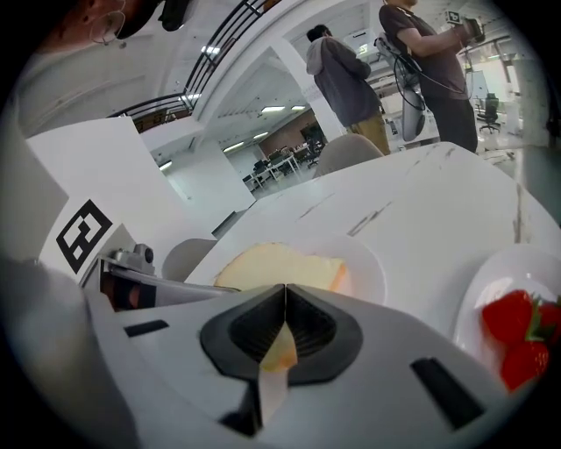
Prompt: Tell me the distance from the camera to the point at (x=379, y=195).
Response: Depth: 0.19 m.

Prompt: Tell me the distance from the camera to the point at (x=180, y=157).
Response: Depth: 2.85 m.

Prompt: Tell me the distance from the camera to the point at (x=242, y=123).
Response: Depth: 3.54 m.

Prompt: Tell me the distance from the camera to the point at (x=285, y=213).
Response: Depth: 0.32 m.

